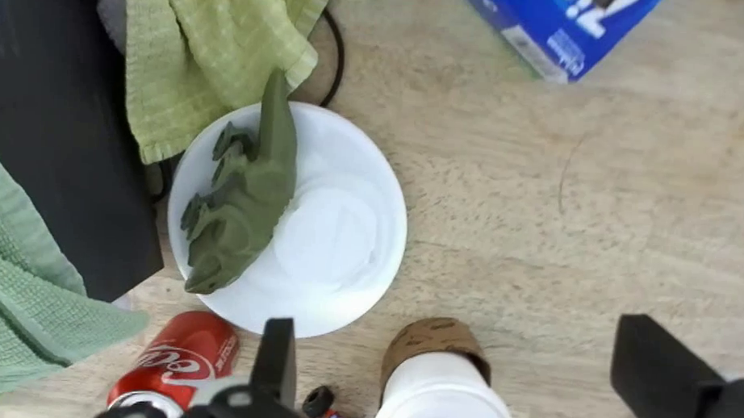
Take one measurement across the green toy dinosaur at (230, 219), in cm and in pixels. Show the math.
Physical size ≈ 15.0 cm
Endpoints: (197, 293), (286, 99)
Apparent size = √((286 − 197)² + (293 − 99)²) = 213 px
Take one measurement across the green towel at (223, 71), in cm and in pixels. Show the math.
Physical size ≈ 11.0 cm
Endpoints: (126, 71), (311, 71)
Apparent size = 311 − 126 = 185 px
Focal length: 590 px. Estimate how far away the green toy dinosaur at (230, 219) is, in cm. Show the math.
Distance = focal length × physical size ÷ apparent size = 590 × 15.0 ÷ 213 = 41.5 cm
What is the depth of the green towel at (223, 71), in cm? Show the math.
Distance = focal length × physical size ÷ apparent size = 590 × 11.0 ÷ 185 = 35.1 cm
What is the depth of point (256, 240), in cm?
40.8
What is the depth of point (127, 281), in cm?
37.7
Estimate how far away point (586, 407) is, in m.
0.497
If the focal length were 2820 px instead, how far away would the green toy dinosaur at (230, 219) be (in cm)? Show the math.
Distance = focal length × physical size ÷ apparent size = 2820 × 15.0 ÷ 213 = 198.6 cm
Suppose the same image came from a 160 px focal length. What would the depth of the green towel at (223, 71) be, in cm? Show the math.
Distance = focal length × physical size ÷ apparent size = 160 × 11.0 ÷ 185 = 9.5 cm
